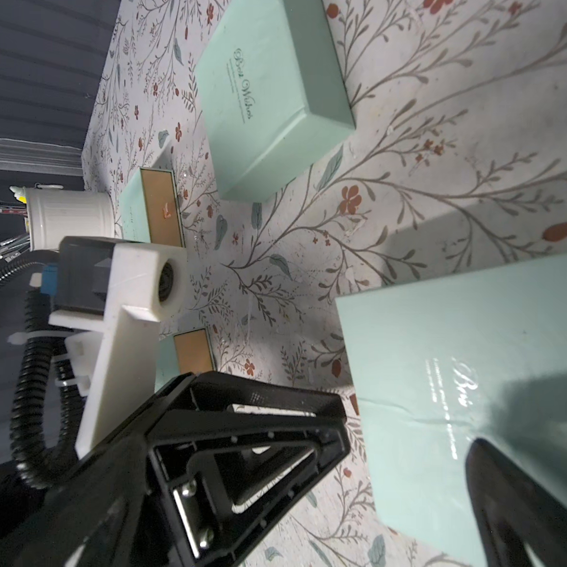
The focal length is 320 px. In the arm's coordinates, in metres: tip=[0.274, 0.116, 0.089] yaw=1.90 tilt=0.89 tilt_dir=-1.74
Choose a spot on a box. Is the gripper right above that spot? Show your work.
Box: pixel (275, 106)
Where the gripper would land: (397, 405)
Offset right in the image ~ -0.071 m
Offset up in the image ~ 0.123 m
Image right, in the arm's axes = (cos(yaw), sin(yaw)) = (cos(1.90), sin(1.90)) = (-0.323, 0.946)
Image up, in the arm's axes = (-sin(yaw), cos(yaw)) = (-0.946, -0.323)
Move = offset right * image right + offset up * image up = -0.071 * (-0.323, 0.946) + 0.123 * (-0.946, -0.323) = (-0.093, -0.107) m
Goal = tip + move = (0.274, 0.116) + (-0.093, -0.107) = (0.181, 0.009) m
Length of the move = sqrt((-0.093)**2 + (-0.107)**2) = 0.142 m
Lined up (within 0.02 m)? 0.142 >= 0.02, so no
